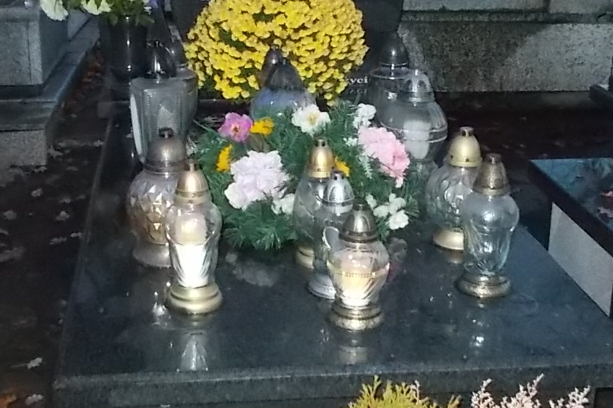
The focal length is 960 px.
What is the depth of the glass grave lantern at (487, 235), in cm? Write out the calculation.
Endpoints: (492, 153), (485, 299)
True size ≈ 28.2 cm
Size in the image = √((492 - 485)² + (299 - 153)²) = 146 px
Distance from the camera = focal length · true size / size in the image = 960 · 28.2 / 146 = 185.4 cm
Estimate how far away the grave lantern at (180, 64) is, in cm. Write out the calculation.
Endpoints: (158, 8), (196, 114)
True size ≈ 31.5 cm
Size in the image = √((196 - 158)² + (114 - 8)²) = 113 px
Distance from the camera = focal length · true size / size in the image = 960 · 31.5 / 113 = 267.6 cm
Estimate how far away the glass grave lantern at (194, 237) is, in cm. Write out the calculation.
Endpoints: (193, 160), (193, 316)
True size ≈ 30.1 cm
Size in the image = 316 - 160 = 156 px
Distance from the camera = focal length · true size / size in the image = 960 · 30.1 / 156 = 185.2 cm
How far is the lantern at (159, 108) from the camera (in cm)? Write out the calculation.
Endpoints: (149, 43), (149, 150)
True size ≈ 29.0 cm
Size in the image = 150 - 43 = 107 px
Distance from the camera = focal length · true size / size in the image = 960 · 29.0 / 107 = 260.2 cm
